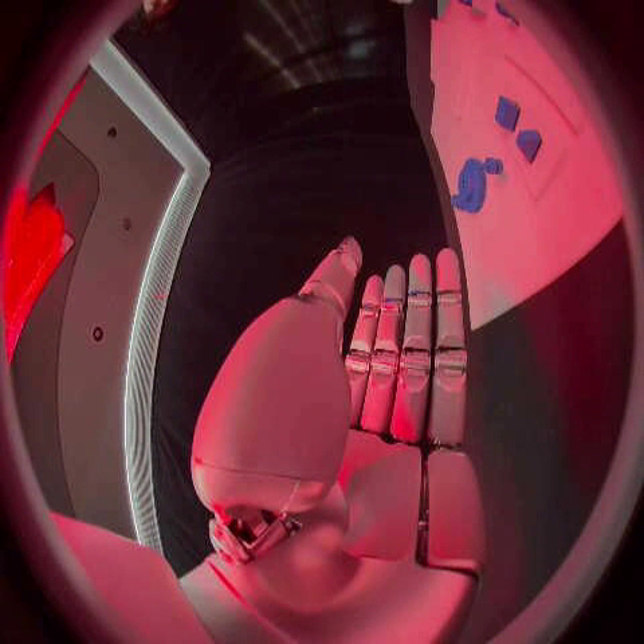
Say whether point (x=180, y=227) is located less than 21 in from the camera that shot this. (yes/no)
No
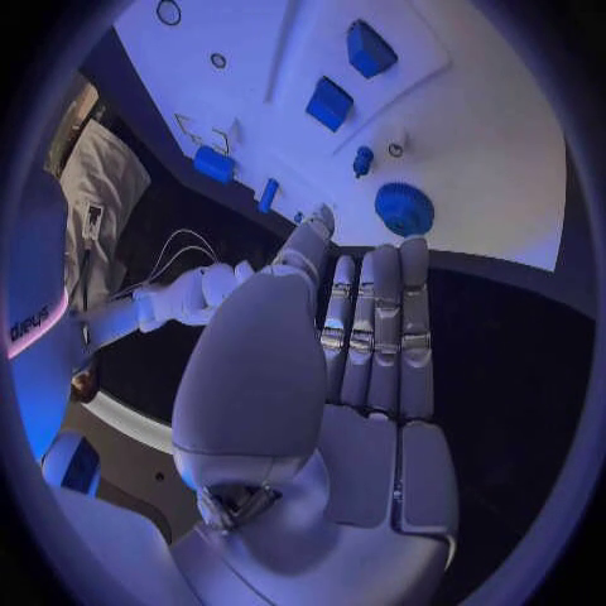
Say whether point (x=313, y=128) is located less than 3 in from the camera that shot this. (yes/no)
No
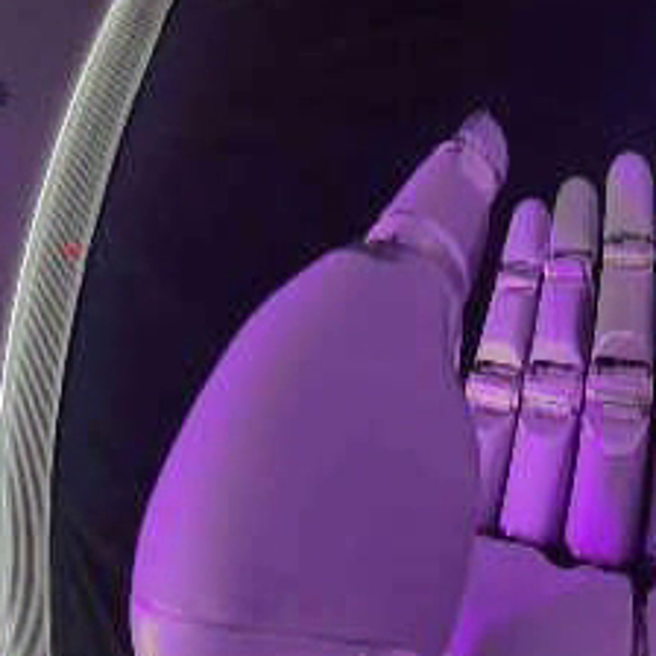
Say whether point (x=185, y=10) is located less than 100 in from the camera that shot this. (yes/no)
Yes
